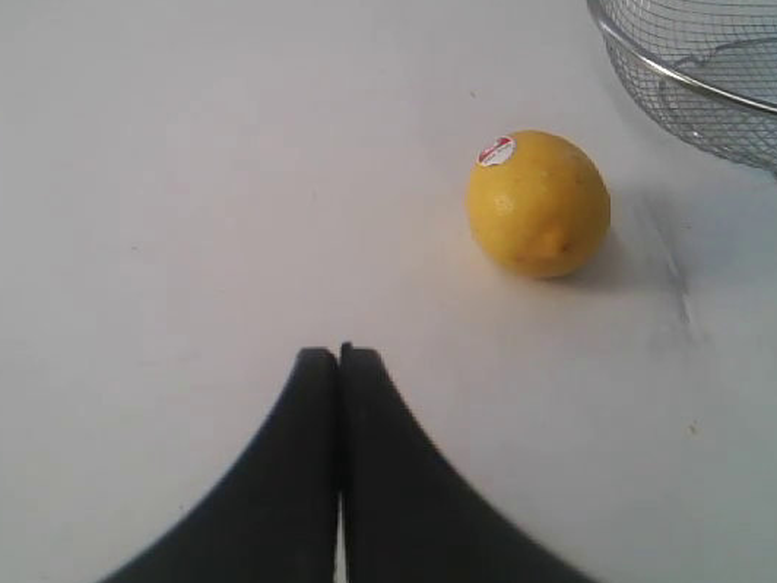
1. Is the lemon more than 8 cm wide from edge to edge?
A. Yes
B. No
B. No
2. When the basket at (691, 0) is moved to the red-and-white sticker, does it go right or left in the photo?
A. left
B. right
A. left
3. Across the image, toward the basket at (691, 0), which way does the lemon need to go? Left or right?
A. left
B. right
B. right
